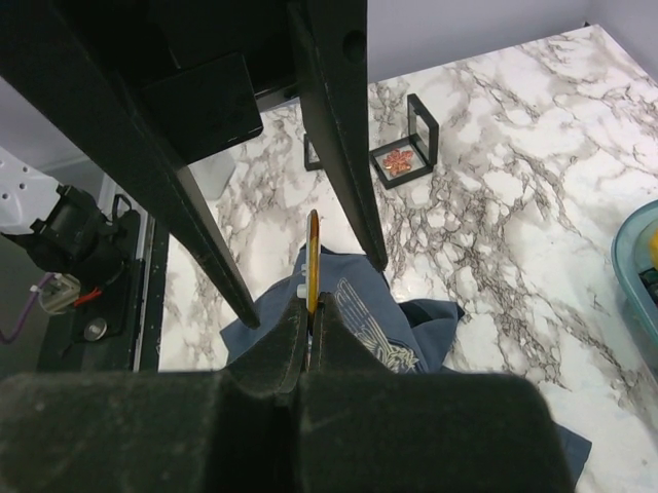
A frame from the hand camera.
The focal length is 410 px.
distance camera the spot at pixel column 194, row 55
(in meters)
About 0.126 meters.

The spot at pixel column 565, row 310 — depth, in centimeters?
About 41.1 centimeters.

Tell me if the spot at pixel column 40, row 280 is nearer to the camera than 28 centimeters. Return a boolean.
False

